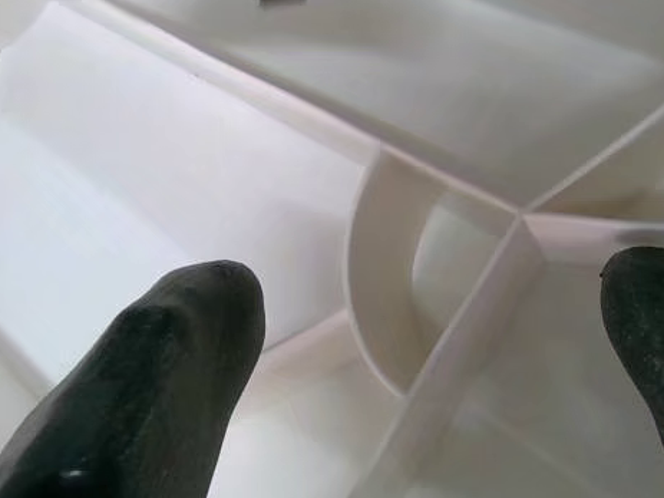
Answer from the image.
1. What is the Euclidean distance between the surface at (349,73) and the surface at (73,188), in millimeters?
114 millimeters.
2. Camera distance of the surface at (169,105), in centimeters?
20 centimeters.
